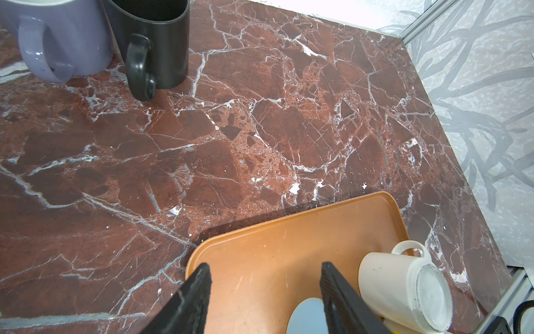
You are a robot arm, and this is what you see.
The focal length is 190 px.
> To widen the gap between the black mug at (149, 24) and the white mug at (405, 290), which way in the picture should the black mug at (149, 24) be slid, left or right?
Left
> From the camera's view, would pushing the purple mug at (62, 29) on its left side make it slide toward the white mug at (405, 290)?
Yes
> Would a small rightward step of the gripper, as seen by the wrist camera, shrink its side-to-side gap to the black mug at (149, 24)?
No
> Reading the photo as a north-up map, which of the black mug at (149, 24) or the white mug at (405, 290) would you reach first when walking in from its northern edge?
The black mug
